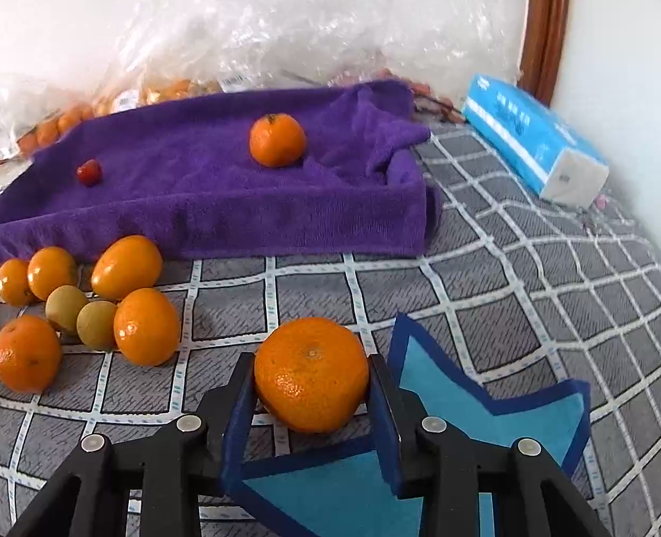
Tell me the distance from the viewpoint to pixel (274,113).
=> 306mm, roughly.
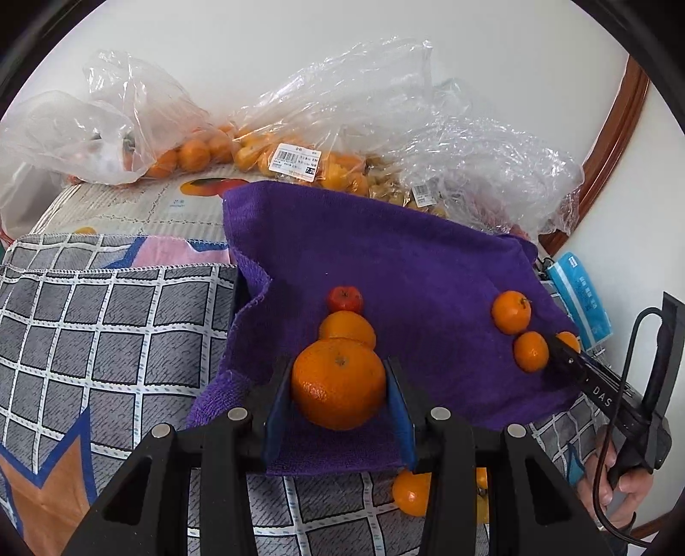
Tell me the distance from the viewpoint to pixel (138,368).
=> 116mm, roughly.
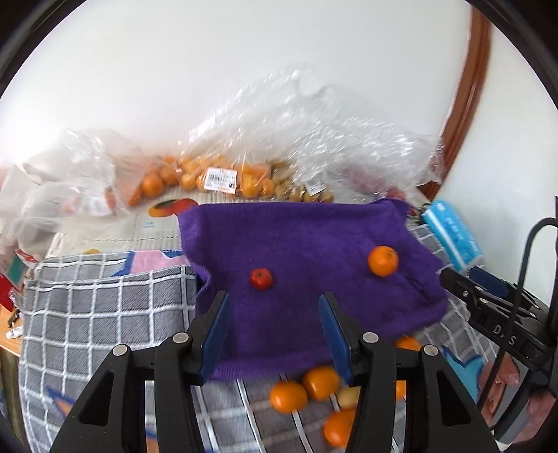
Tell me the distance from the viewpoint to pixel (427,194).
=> 581mm, roughly.
